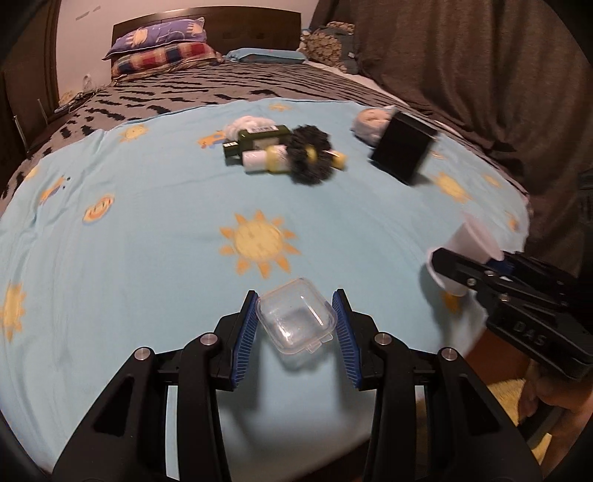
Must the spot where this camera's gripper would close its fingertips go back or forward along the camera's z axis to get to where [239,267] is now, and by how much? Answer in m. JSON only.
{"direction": "forward", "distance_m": 0.030}

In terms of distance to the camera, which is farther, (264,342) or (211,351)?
(264,342)

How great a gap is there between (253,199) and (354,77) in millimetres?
1429

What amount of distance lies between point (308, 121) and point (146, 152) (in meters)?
0.28

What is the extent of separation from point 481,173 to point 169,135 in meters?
0.66

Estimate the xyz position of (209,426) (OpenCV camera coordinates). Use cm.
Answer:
(-2.2, 4.7, 3.9)

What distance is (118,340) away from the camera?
0.347ft

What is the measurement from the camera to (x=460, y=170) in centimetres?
36.0

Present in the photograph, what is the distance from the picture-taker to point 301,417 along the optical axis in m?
0.10

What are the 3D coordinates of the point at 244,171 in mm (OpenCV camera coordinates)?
(-58, -75, 243)

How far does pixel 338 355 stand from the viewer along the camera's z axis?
128 mm

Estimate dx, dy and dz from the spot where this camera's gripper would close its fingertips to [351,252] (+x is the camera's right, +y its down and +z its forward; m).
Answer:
(0.045, -0.024, 0.052)

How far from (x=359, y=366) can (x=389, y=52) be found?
59.21 inches

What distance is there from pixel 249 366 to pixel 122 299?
4.07 inches

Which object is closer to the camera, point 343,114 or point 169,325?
point 169,325

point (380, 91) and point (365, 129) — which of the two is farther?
point (380, 91)

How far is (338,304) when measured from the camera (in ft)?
0.36

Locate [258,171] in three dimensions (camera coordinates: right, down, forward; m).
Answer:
(-0.042, -0.076, 0.246)

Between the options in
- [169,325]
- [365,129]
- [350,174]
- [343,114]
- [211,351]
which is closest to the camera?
[211,351]

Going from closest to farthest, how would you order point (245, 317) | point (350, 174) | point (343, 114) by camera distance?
point (245, 317) → point (350, 174) → point (343, 114)

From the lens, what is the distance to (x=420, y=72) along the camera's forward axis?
2.744ft

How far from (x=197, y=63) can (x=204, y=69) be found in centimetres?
14.9

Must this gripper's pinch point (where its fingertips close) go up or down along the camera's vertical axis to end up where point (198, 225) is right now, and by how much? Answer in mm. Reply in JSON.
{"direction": "up", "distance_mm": 46}

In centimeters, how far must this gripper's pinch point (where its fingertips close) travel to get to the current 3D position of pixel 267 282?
3.3

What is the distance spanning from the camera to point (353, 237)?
0.639 feet

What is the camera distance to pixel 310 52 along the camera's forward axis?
1.37 meters

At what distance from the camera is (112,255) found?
0.15 metres
